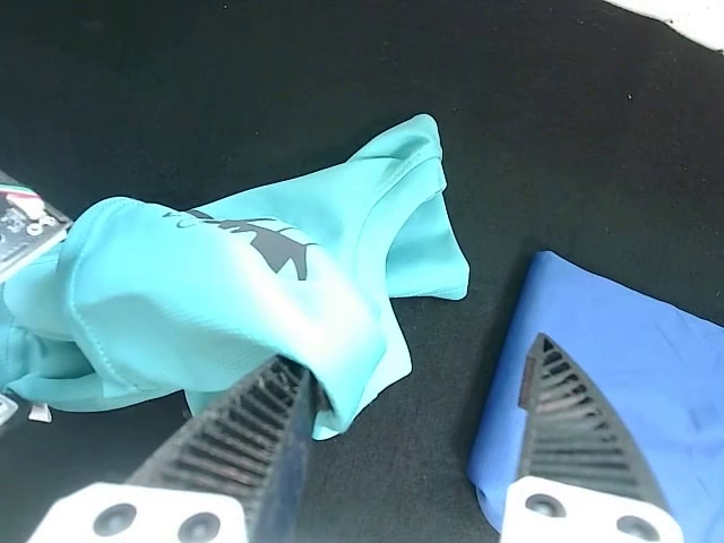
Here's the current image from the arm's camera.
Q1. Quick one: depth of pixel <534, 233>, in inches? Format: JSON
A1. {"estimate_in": 12.2}

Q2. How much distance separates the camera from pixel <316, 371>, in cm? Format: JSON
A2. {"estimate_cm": 11.6}

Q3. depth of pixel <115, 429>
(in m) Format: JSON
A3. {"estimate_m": 0.273}

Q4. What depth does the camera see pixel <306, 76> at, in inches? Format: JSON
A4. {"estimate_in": 12.2}

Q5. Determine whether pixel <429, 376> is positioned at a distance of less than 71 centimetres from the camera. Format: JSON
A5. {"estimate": true}

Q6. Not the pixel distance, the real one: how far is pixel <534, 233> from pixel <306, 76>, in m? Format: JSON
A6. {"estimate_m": 0.167}

